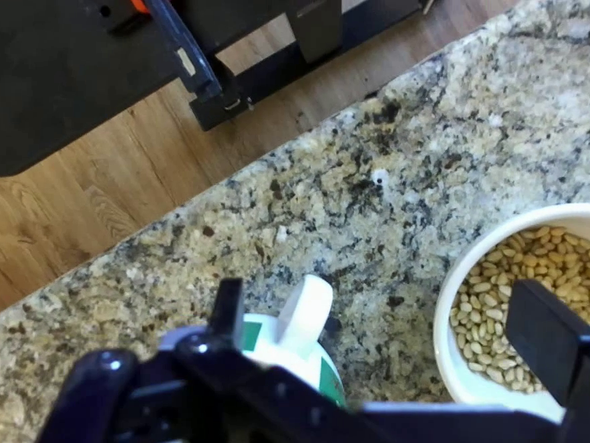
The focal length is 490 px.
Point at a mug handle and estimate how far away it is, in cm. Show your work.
Pixel: (303, 315)
Opposite edges: (287, 349), (322, 279)
Span in the image = √((322 − 287)² + (349 − 279)²) = 78 px
True span ≈ 4.1 cm
Distance = focal length × true span ÷ span in the image = 490 × 4.1 ÷ 78 = 25.8 cm
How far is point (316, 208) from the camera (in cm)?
31.4
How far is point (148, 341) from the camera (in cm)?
34.1
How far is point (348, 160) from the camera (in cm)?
30.7
